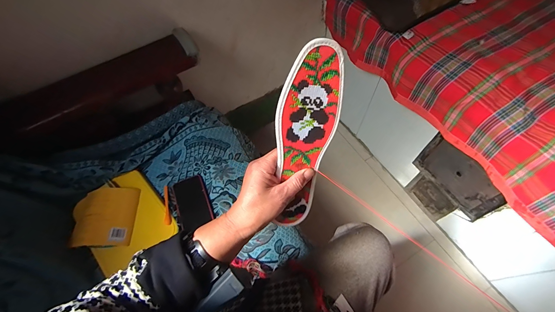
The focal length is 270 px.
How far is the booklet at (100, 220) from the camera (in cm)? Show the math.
Opposite edges: (72, 214), (136, 214)
Physical size ≈ 15.1 cm
Size in pixels = 136 − 72 = 64 px
Depth = focal length × physical size ÷ size in pixels = 270 × 15.1 ÷ 64 = 63.7 cm
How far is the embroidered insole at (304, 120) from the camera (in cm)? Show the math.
Opposite edges: (323, 37), (285, 225)
Physical size ≈ 23.0 cm
Size in pixels = √((323 − 285)² + (225 − 37)²) = 192 px
Depth = focal length × physical size ÷ size in pixels = 270 × 23.0 ÷ 192 = 32.3 cm
